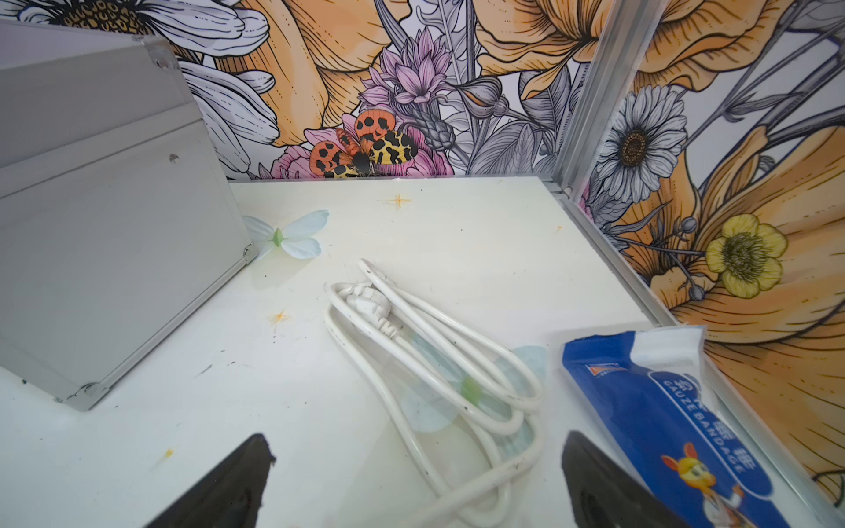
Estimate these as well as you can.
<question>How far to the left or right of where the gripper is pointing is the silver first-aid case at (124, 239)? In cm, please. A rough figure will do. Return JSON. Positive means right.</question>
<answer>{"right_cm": -18}</answer>
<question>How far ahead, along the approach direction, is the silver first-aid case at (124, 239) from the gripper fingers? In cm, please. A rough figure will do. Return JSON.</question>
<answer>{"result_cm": 11}</answer>
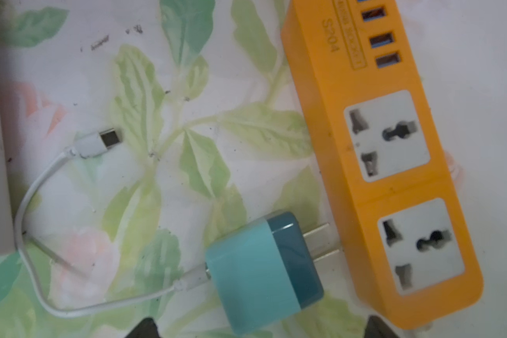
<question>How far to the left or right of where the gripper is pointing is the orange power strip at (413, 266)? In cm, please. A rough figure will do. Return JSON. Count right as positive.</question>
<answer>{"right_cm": 7}</answer>
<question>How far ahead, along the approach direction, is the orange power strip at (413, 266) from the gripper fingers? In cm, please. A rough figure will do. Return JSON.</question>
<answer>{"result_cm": 2}</answer>
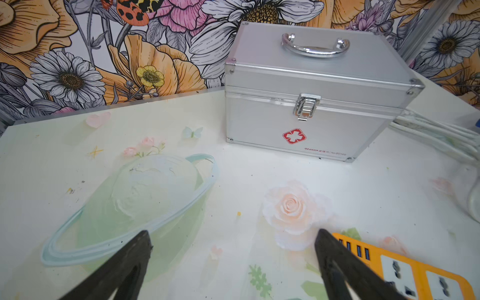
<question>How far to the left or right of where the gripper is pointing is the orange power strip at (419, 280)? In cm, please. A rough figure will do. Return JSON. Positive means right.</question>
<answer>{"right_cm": 22}</answer>
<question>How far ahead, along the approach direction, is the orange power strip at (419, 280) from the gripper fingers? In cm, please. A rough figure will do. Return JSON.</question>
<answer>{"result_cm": 5}</answer>
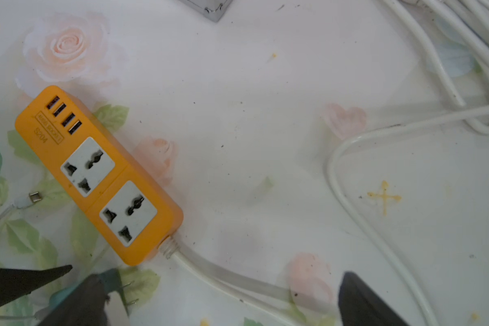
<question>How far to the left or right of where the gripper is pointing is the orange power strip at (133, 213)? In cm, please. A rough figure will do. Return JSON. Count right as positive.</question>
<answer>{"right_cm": -7}</answer>
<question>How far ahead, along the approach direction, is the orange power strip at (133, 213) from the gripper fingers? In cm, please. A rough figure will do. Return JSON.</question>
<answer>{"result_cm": 10}</answer>
